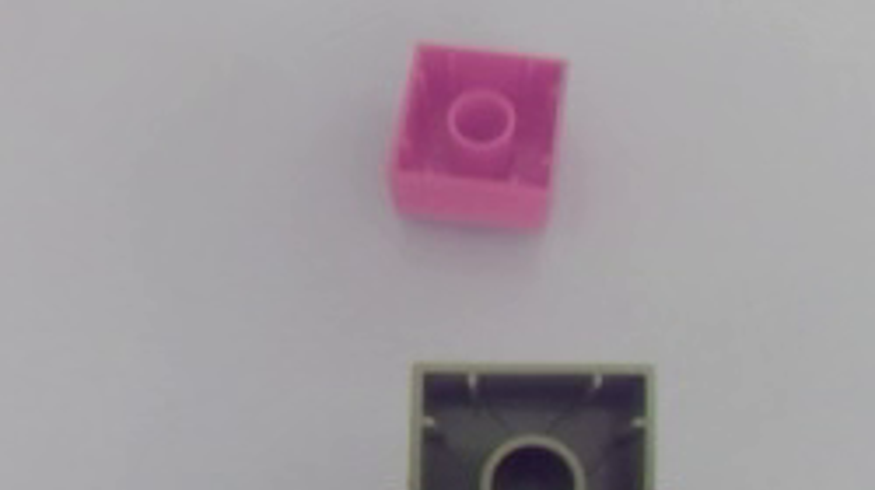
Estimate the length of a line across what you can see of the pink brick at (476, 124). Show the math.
Actual size ≈ 3.5 cm
Endpoints: (464, 223), (485, 53)
Size in the image = √((485 - 464)² + (223 - 53)²) = 171 px
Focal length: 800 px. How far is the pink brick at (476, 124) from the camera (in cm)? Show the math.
Distance = focal length · actual size / size in the image = 800 · 3.5 / 171 = 16.4 cm
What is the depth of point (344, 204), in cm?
16.7
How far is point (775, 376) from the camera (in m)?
0.162
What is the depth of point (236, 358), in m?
0.155
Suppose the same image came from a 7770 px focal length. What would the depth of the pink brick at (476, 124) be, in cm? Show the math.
Distance = focal length · actual size / size in the image = 7770 · 3.5 / 171 = 159.0 cm
